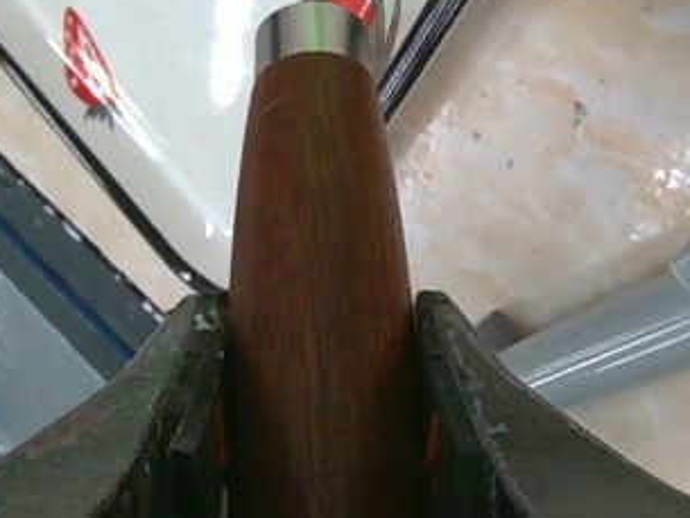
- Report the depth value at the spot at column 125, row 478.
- The distance from the camera to the spot at column 125, row 478 is 3.1 inches.
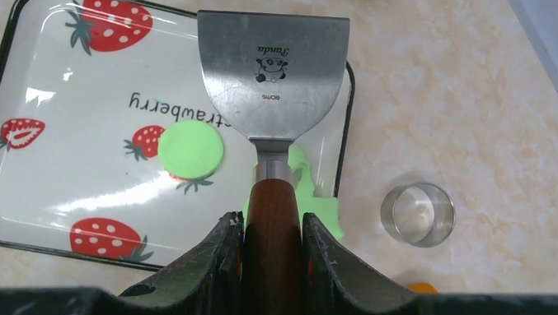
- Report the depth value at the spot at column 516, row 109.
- The distance from the camera to the spot at column 516, row 109 is 17.4 inches.
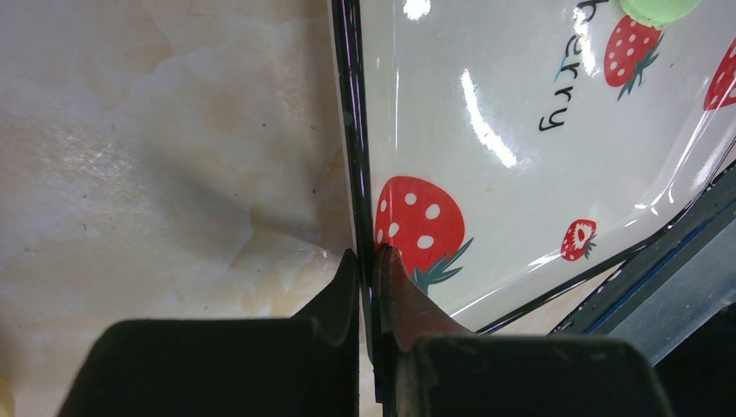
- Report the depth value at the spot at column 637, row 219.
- The distance from the camera to the spot at column 637, row 219 is 10.6 inches.
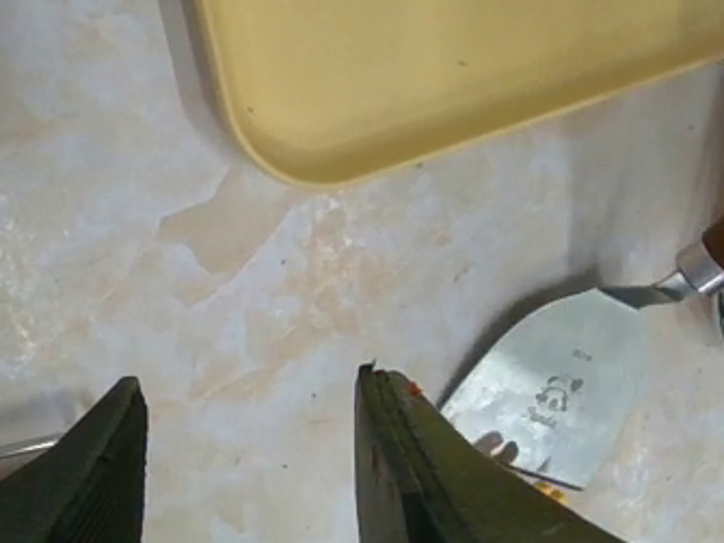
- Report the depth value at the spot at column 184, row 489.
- The distance from the camera to the spot at column 184, row 489 is 12.0 inches.
